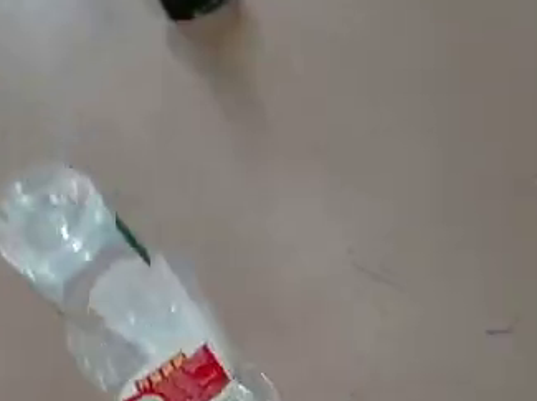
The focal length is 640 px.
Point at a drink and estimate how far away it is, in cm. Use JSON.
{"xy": [146, 339], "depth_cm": 25.6}
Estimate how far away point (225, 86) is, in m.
0.597
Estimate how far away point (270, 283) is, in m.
0.416
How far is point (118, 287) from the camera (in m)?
0.276
